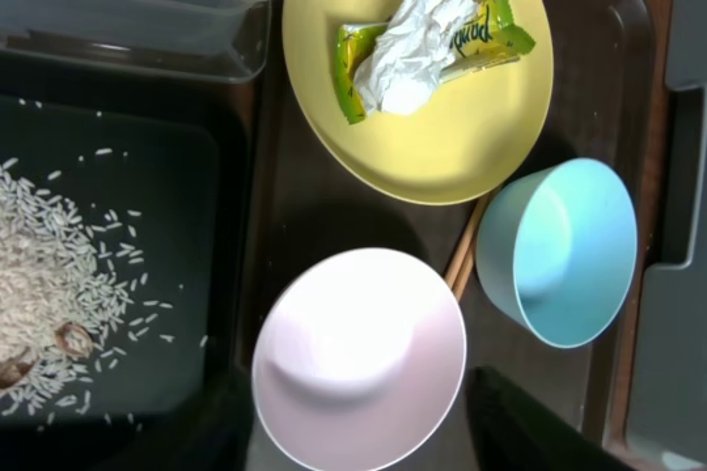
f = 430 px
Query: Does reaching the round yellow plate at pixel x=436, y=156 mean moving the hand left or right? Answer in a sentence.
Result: Pretty sure it's right.
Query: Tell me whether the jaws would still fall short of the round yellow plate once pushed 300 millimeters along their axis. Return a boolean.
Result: False
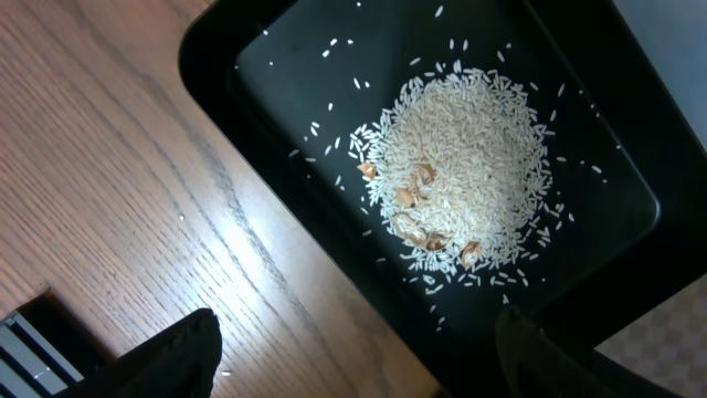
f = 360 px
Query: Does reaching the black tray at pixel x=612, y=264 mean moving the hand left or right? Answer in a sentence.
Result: Pretty sure it's right.
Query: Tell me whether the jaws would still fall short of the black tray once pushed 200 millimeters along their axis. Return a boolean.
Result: False
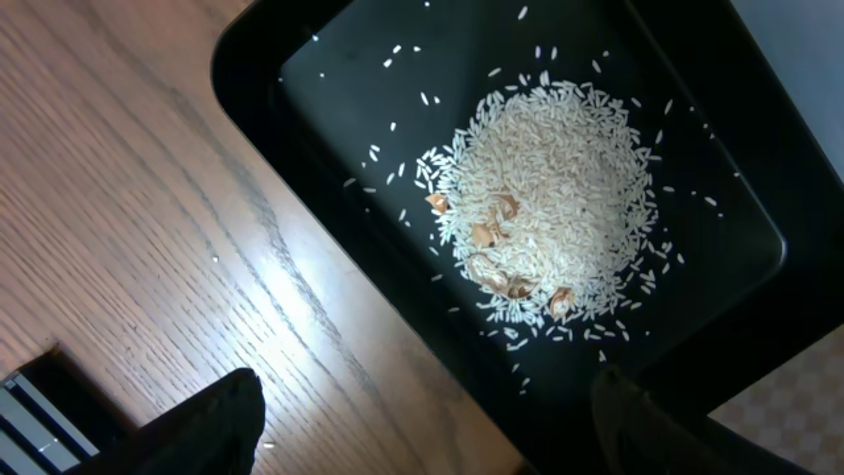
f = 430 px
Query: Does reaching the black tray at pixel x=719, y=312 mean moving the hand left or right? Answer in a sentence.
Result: Pretty sure it's right.
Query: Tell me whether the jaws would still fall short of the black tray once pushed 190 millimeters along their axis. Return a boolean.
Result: False
